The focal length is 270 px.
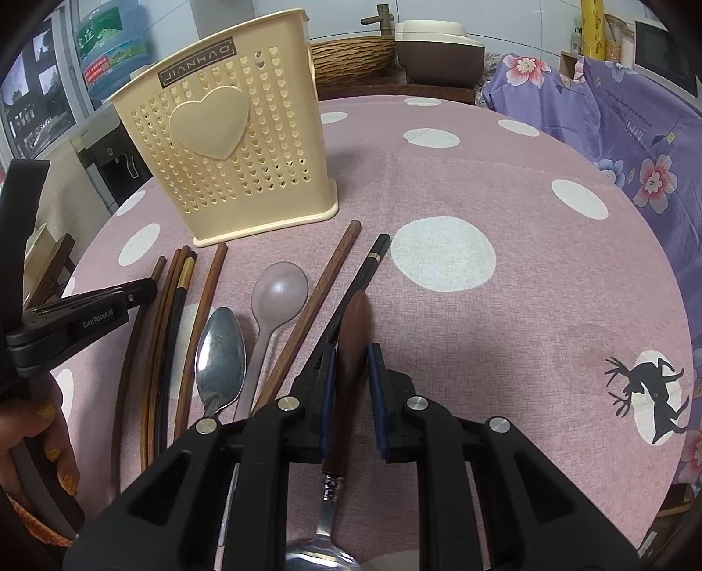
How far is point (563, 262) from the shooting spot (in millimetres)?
148

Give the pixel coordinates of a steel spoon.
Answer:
(220, 347)

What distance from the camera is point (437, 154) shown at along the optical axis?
25.6 cm

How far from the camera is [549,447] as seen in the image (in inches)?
3.30

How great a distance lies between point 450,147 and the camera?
0.267 metres

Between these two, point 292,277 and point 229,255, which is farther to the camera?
point 229,255

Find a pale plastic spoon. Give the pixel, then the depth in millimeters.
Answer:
[279, 294], 151 millimeters

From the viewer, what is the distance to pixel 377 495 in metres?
0.088

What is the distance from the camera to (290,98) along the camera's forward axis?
0.422ft

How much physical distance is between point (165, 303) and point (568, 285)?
0.936 feet

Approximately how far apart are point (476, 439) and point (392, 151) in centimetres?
27.9

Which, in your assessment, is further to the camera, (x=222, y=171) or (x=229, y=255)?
(x=229, y=255)

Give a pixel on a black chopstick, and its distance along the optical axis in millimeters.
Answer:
(369, 268), 162 millimeters

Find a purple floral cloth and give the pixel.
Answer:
[614,110]

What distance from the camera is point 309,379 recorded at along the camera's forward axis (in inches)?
3.70

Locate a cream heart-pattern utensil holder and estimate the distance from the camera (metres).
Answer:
[228, 154], 0.151 metres

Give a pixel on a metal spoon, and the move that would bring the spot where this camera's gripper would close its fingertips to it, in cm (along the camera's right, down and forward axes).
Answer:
[356,316], offset (0.1, -2.0, 0.6)

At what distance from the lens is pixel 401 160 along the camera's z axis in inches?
10.02

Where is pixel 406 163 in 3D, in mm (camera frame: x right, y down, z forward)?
(55, -120, 248)

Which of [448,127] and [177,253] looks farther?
[448,127]

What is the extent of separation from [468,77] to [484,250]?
2.015 feet

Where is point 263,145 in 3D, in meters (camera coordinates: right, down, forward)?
(-0.057, -0.089, 0.152)

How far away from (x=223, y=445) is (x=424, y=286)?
130 mm
